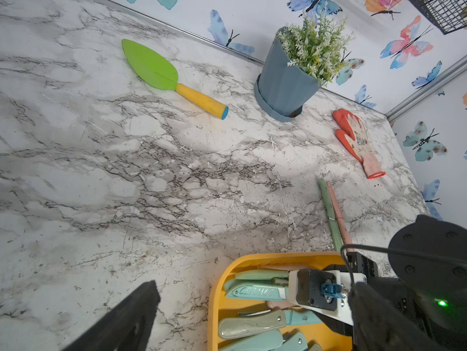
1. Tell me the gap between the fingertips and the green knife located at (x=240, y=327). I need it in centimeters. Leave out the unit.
19.9
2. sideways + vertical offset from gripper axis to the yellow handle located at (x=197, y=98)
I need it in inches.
left: 3.8, up: 1.9
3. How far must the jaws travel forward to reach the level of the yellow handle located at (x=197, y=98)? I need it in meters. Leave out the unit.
0.328
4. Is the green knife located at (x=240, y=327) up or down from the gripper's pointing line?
down
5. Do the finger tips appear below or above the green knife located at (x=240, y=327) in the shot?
above
